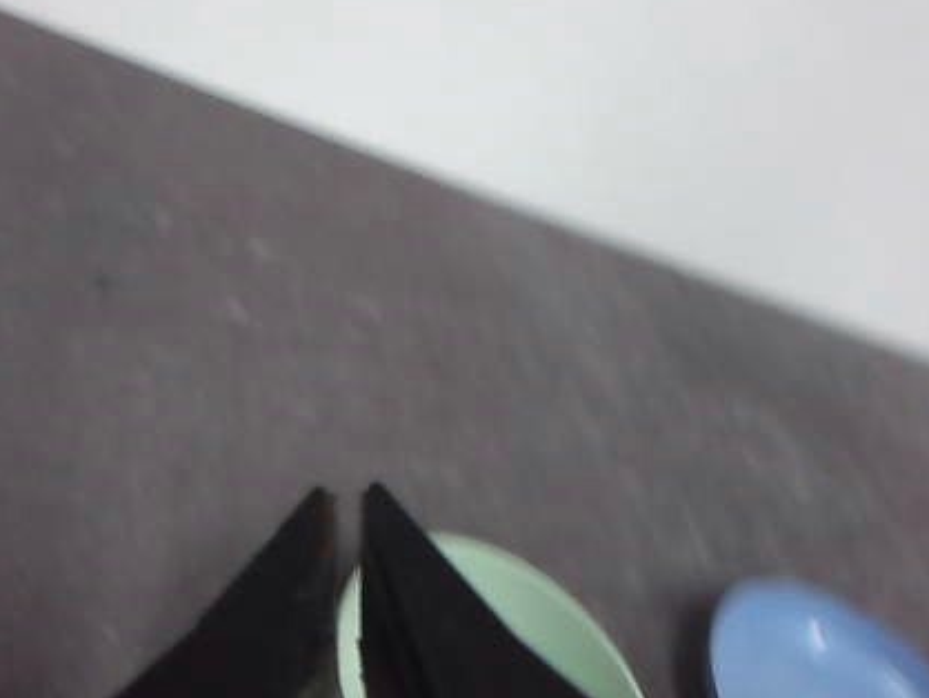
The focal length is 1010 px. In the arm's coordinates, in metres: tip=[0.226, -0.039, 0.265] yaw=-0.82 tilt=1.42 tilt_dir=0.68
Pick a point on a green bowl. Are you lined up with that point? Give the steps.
Green bowl: pixel (536, 619)
Where the gripper would land, going straight down: below the picture
Gap right in the picture ~ 0.174 m
Gap up in the picture ~ 0.206 m
Picture right, in the arm's axes = (cos(yaw), sin(yaw)) = (cos(-0.82), sin(-0.82)) = (0.682, -0.731)
Picture up, in the arm's axes = (-sin(yaw), cos(yaw)) = (0.731, 0.682)
Move = gap right * picture right + gap up * picture up = 0.174 * (0.682, -0.731) + 0.206 * (0.731, 0.682) = (0.269, 0.013) m
Goal = tip + move = (0.226, -0.039) + (0.269, 0.013) = (0.495, -0.026) m
Distance to move = sqrt(0.269**2 + 0.013**2) = 0.269 m
Lined up (within 0.02 m)? 0.269 >= 0.02, so no
